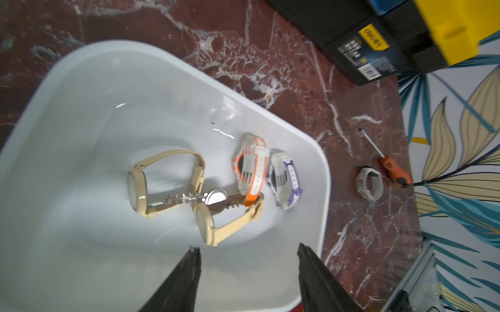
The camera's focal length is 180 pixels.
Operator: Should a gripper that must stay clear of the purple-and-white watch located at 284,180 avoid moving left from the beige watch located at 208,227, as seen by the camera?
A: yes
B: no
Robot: B: no
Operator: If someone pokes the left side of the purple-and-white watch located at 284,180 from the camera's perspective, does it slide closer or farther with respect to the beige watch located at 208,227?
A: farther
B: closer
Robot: A: farther
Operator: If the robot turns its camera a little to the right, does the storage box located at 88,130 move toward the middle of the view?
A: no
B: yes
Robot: A: no
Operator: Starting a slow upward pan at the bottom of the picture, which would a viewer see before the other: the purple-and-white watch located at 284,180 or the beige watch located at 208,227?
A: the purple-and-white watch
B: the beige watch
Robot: B: the beige watch
